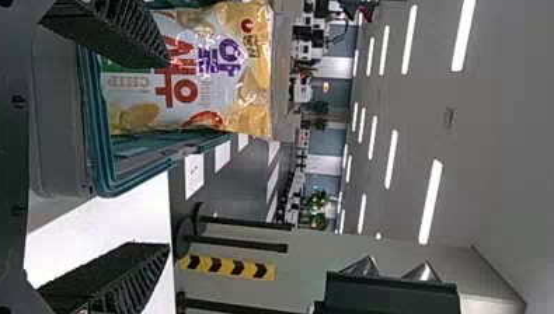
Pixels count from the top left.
Question: For the yellow bag @ column 197, row 73 and point column 453, row 216, which is farther from the camera? Tell me briefly.
Answer: Looks like point column 453, row 216.

Question: How far does point column 473, row 290 lie from the point of view of this shot? In feet, please. A rough figure will do. Answer in a sentence.
Answer: It's about 8 ft away.

Question: As seen in the photo, which lies farther from the camera: point column 401, row 292 or point column 240, row 74? Answer in a sentence.
Answer: I think point column 401, row 292.

Question: Quick one: depth of point column 262, row 147? In feet, please. A rough figure will do. Tell me briefly.
Answer: Depth: 20 ft.

Question: Is point column 438, row 49 nearer to the point the photo was taken from than point column 169, row 154? Reply YES or NO.
Answer: NO.

Question: What distance is there between the yellow bag @ column 197, row 73 and point column 473, row 290? In feet, please. A rough figure will do. Answer in a sentence.
Answer: I get 9 ft.

